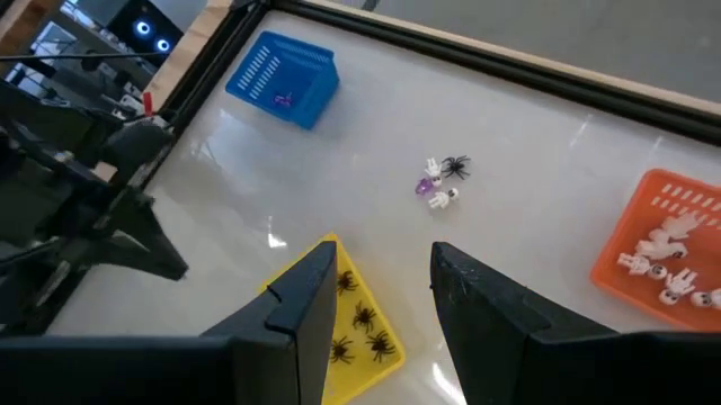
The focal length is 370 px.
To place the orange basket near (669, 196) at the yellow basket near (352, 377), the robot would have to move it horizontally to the left in the image.
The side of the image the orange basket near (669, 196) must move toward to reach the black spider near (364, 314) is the left.
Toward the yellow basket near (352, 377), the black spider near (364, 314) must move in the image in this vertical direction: down.
